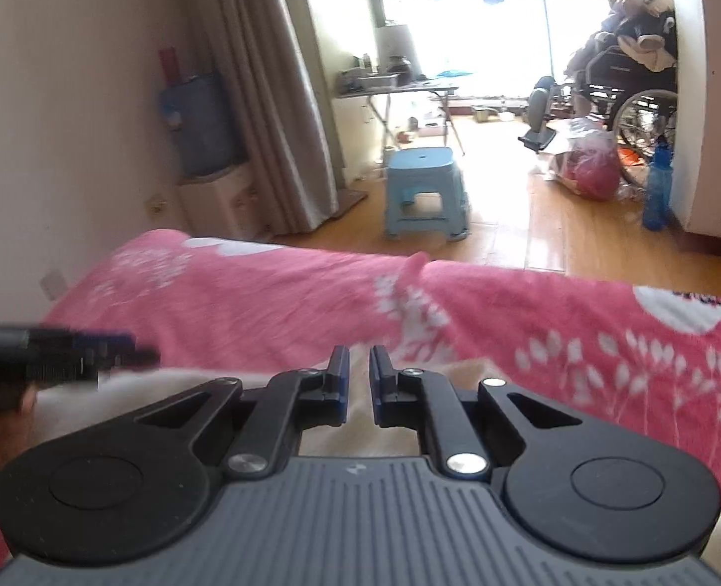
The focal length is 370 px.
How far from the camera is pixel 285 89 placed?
119.0 centimetres

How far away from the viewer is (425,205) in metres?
1.359

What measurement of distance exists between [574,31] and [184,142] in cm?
250.8

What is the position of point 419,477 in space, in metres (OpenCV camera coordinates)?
(0.010, 0.031, 0.056)

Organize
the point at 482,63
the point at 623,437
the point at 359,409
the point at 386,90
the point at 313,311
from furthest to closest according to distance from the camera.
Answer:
the point at 482,63 → the point at 386,90 → the point at 313,311 → the point at 359,409 → the point at 623,437

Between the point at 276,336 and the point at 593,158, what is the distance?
4.925 ft

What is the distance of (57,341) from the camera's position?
0.178 m

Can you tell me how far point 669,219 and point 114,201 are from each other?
6.761ft

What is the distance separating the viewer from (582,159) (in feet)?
4.206

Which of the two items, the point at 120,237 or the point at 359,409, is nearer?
the point at 359,409

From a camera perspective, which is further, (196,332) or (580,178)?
(580,178)

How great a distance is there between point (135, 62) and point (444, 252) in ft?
4.475

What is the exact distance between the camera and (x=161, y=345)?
323 millimetres

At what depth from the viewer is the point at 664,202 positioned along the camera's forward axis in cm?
100.2

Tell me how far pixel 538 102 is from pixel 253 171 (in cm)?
135.3

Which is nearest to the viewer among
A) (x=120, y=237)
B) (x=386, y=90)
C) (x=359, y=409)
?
(x=359, y=409)

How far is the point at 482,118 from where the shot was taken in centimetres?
233.8

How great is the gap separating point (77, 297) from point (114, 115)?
3.189 feet

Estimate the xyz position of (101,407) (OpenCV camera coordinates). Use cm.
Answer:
(-21.5, 10.0, 24.5)

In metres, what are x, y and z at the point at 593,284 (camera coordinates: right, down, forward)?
(0.202, -0.005, 0.277)

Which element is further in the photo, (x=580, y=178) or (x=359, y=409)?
(x=580, y=178)

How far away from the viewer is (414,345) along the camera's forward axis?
0.894 feet

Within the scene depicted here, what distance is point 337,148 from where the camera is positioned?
63.39 inches
